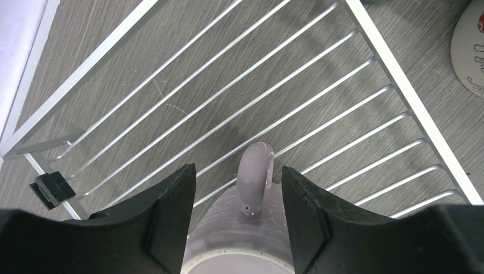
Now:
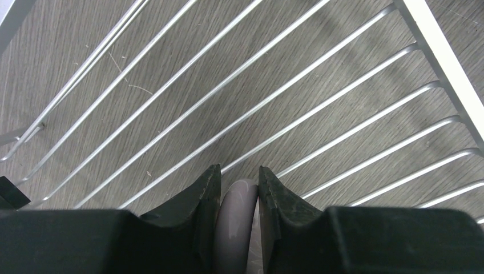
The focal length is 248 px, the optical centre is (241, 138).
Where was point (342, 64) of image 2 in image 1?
[340, 96]
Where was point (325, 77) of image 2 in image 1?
[326, 106]
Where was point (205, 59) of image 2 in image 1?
[232, 86]
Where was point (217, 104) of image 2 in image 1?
[238, 123]
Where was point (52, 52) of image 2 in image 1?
[105, 74]
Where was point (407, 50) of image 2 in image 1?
[385, 88]
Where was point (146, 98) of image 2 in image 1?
[179, 116]
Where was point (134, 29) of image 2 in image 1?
[176, 61]
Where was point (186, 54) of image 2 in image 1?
[217, 82]
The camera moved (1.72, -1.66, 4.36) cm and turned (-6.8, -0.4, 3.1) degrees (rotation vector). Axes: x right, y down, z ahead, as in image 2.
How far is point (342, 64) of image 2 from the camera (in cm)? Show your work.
Match in image 1: (340, 96)
Lens distortion: small
Without the rotation = (340, 96) rotated by (6.8, 0.4, -3.1) degrees = (342, 59)
Parallax in y = 59 - 64 = -5 px, too small to triangulate
Estimated depth: about 17.8 cm
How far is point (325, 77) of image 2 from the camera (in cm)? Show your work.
Match in image 1: (326, 106)
Lens distortion: small
Without the rotation = (326, 106) rotated by (6.8, 0.4, -3.1) degrees = (327, 71)
Parallax in y = 71 - 77 = -6 px, too small to triangulate
Estimated depth: about 18.3 cm
